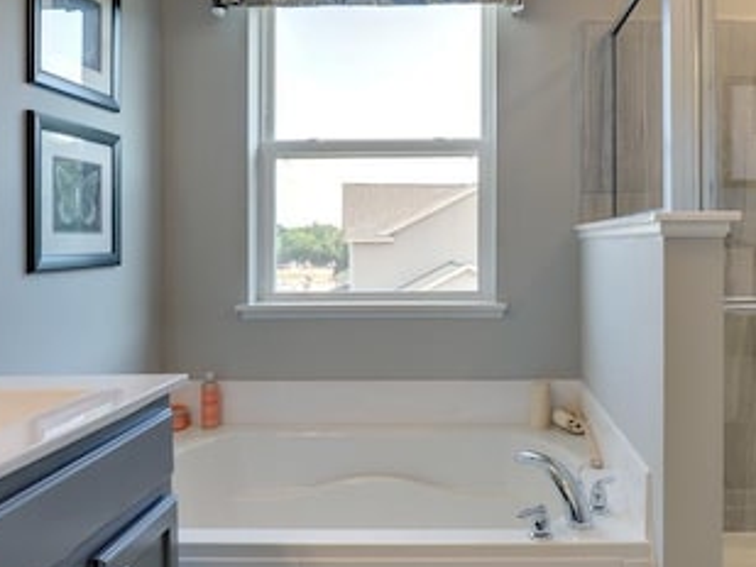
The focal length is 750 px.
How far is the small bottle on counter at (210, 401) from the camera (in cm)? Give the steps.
Edges: (210, 372), (210, 430)
Real size ≈ 19.8 cm
Size in pixels = 430 - 372 = 58 px
Distance from the camera = focal length × real size / size in pixels = 750 × 19.8 / 58 = 256.0 cm
